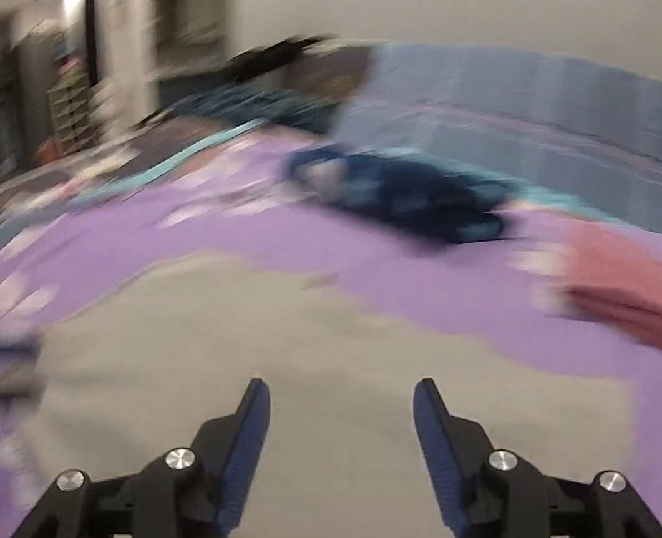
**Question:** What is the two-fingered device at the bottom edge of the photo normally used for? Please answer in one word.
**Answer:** Grasping

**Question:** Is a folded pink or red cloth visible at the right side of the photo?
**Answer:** Yes, a folded pinkish-red cloth lies at the right side.

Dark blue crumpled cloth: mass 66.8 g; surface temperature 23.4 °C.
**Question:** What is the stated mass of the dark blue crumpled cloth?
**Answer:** 66.8 g

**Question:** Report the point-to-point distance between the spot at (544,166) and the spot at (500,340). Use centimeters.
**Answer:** approximately 76.1 cm

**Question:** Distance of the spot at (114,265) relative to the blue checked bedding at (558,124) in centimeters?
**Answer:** approximately 106.6 cm

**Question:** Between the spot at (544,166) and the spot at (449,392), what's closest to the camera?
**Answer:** the spot at (449,392)

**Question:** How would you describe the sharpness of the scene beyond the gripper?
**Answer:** The scene beyond the gripper is noticeably blurred, apparently by motion.

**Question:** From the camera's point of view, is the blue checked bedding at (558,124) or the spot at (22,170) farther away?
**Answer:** the spot at (22,170)

